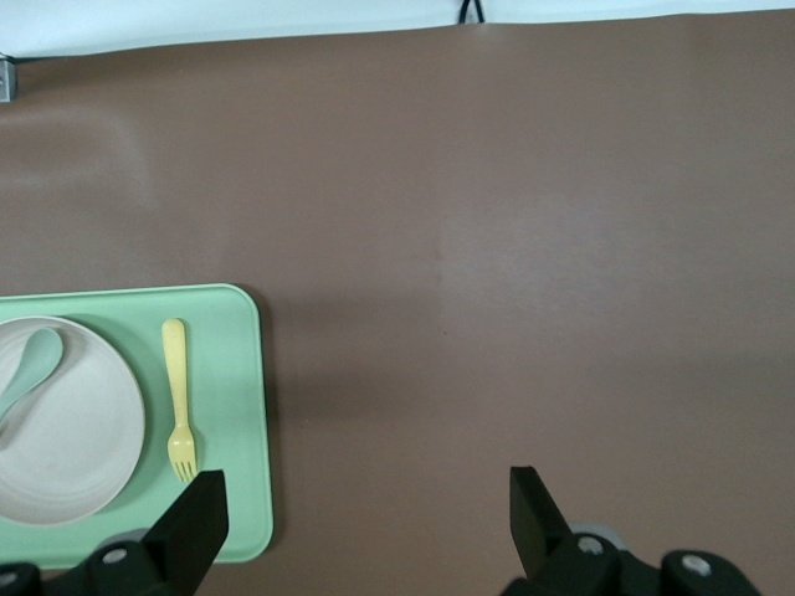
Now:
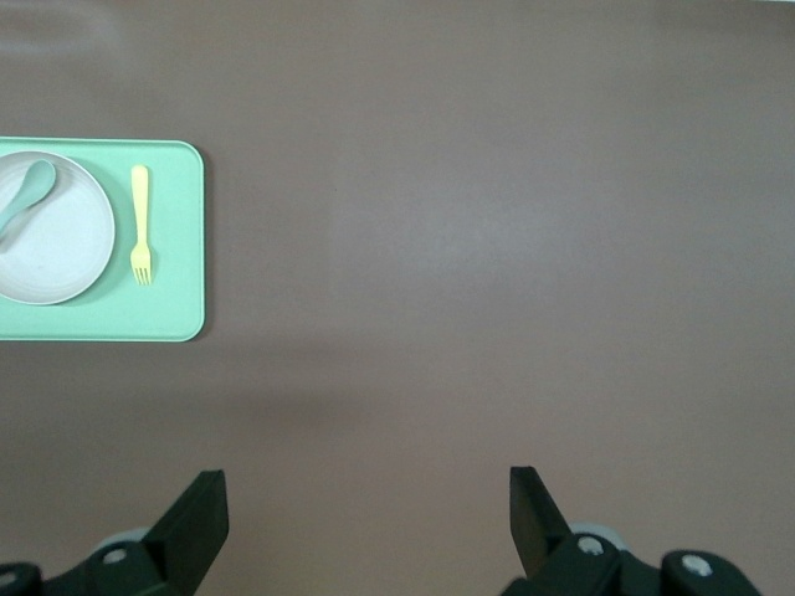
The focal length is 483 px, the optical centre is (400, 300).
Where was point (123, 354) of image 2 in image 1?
hidden
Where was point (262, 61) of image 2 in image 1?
[328, 161]
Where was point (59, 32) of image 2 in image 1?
[59, 152]
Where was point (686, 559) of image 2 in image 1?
on the gripper
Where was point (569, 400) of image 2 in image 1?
out of view
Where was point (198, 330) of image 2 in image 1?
[267, 540]
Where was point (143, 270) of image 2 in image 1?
[185, 464]
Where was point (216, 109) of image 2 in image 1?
[270, 233]
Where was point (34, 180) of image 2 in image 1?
[36, 352]
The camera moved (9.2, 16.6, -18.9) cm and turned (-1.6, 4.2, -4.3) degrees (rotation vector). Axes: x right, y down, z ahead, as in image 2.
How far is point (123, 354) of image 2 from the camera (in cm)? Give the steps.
In image 1: hidden, so can't triangulate
Depth by eye ≈ 64.7 cm
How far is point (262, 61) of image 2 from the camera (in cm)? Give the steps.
In image 1: (328, 161)
Lens distortion: small
Without the rotation = (328, 161) rotated by (1.6, -4.2, 4.3) degrees = (302, 138)
Disparity in y = 138 − 61 = 77 px
Pixels from centre = 138 − 300 = -162 px
Depth = (focal length × move down − pixels from centre × move ahead) / disparity = (483 × 16.6 − (-162) × (-18.9)) / 77 = (8017.8 − 3061.8) / 77 = 4956 / 77 = 64.4 cm
